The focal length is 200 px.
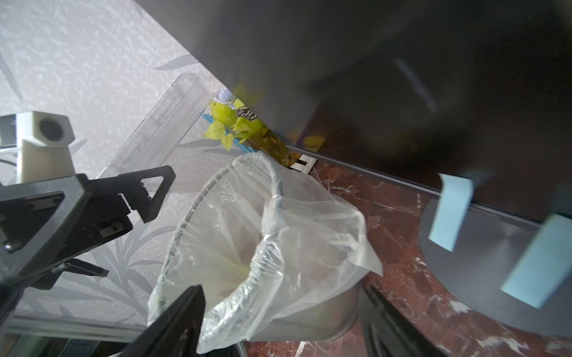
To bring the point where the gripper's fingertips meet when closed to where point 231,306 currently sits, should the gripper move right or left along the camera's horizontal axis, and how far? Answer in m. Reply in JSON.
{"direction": "left", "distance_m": 0.042}

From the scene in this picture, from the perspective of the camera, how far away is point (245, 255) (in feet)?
1.322

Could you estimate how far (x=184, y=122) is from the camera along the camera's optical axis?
1.929ft

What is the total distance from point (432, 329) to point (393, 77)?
336 mm

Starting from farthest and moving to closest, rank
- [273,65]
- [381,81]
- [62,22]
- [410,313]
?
1. [62,22]
2. [410,313]
3. [273,65]
4. [381,81]

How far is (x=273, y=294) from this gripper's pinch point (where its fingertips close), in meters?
0.094

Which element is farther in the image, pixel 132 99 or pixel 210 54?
pixel 132 99

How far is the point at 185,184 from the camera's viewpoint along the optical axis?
0.639 m

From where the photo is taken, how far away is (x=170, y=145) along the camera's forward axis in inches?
23.12

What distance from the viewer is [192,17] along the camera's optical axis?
0.196 metres

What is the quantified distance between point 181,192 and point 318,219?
1.815ft

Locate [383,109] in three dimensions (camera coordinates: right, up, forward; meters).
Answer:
(0.074, 0.047, 0.143)

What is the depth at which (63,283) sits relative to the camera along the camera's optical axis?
0.542 meters

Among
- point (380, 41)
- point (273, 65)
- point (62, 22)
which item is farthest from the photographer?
point (62, 22)

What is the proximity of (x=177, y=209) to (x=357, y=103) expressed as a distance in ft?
2.101

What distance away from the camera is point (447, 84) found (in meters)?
0.098

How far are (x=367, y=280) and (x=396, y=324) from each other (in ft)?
1.130

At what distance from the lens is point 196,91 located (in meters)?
0.581

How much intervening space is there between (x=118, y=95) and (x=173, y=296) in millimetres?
488

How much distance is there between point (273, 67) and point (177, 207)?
0.586 meters

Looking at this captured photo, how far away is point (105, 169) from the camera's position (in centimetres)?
52.4

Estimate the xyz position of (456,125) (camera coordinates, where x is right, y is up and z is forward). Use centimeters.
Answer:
(10.2, 2.9, 11.5)

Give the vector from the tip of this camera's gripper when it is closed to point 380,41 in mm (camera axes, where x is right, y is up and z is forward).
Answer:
(50, 115, 5)

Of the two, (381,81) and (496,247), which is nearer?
(381,81)

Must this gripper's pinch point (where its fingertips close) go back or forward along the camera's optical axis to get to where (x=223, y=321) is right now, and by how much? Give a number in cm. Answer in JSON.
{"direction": "forward", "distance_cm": 8.0}

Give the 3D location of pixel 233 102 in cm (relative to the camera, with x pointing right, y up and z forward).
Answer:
(-11.5, 18.0, 50.2)

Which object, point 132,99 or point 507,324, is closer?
point 507,324
